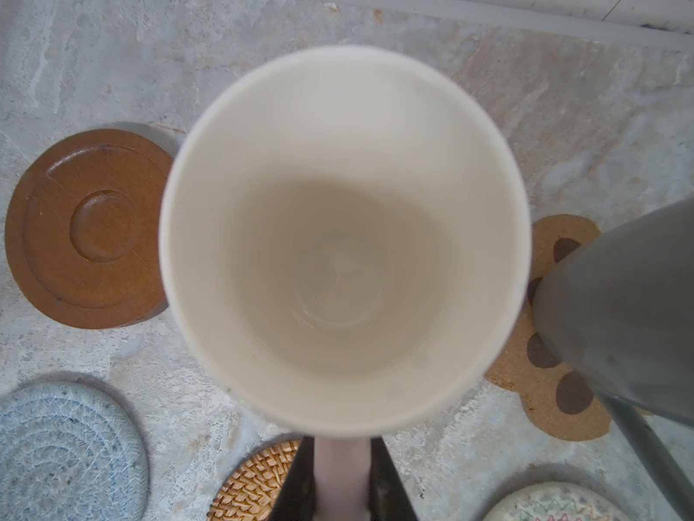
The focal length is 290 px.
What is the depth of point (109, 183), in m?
0.17
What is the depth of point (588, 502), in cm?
15.6
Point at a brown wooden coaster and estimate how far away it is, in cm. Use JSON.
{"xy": [82, 219], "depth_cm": 17.4}
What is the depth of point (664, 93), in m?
0.18
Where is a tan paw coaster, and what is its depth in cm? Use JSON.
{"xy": [564, 411], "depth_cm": 16.2}
